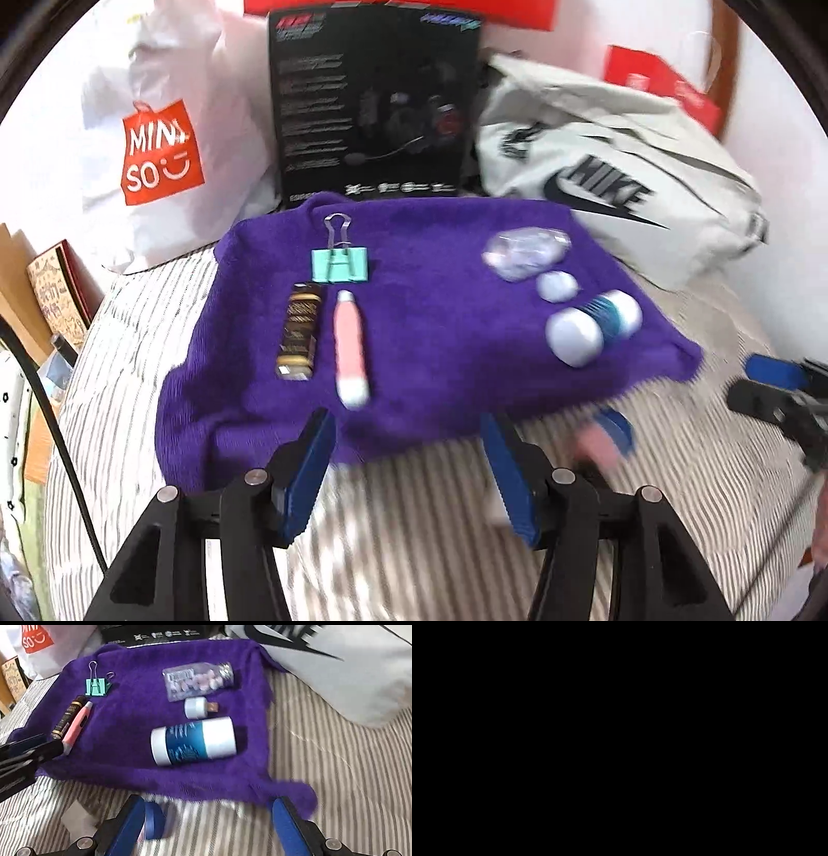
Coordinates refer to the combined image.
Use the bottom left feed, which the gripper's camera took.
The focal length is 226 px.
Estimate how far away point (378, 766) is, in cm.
18.6
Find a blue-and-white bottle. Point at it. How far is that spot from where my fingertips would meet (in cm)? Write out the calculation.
Where the fingertips would meet: at (210, 803), depth ≈ 12.9 cm
Blue-and-white bottle: at (193, 741), depth ≈ 19.5 cm
Forward = object depth - fingertip depth = 19.5 - 12.9 = 6.6 cm
Right of the fingertips ≈ -1.4 cm
Down from the fingertips ≈ -3.6 cm
Straight-line distance = sqrt(forward^2 + right^2 + down^2) = sqrt(6.6^2 + (-1.4)^2 + (-3.6)^2) = 7.6 cm
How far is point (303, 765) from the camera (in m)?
0.205
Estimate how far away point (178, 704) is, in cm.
26.8
